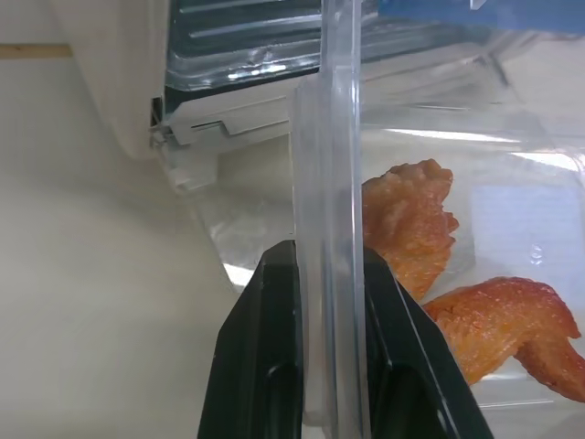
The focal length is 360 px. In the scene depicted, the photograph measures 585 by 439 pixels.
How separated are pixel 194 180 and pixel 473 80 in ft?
0.578

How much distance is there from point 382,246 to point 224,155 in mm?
100

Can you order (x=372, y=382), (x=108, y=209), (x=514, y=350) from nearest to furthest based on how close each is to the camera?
(x=372, y=382), (x=514, y=350), (x=108, y=209)

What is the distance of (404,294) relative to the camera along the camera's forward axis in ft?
0.231

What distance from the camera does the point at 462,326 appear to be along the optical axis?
10.9 cm

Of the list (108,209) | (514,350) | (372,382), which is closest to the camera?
(372,382)

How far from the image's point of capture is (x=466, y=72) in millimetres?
216

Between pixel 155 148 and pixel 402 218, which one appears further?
pixel 155 148

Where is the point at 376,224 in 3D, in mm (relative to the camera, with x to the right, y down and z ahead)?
(27, 1, 118)

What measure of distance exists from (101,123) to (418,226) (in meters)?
0.150

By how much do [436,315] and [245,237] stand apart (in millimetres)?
97

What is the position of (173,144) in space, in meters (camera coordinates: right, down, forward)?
(-0.058, -0.037, 0.176)

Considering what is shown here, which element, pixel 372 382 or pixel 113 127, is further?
pixel 113 127

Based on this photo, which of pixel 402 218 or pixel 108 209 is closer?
pixel 402 218

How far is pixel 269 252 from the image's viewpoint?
0.080m

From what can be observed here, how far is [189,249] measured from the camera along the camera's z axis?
168 mm

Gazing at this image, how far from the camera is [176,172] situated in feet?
0.573

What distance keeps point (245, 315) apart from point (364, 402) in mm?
26

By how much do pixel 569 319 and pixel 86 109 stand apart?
0.713ft

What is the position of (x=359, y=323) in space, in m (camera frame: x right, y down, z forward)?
(0.012, 0.019, 0.067)

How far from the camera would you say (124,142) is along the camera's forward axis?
17.1 centimetres

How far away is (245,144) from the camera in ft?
0.606

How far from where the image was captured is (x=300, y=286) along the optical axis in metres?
0.071
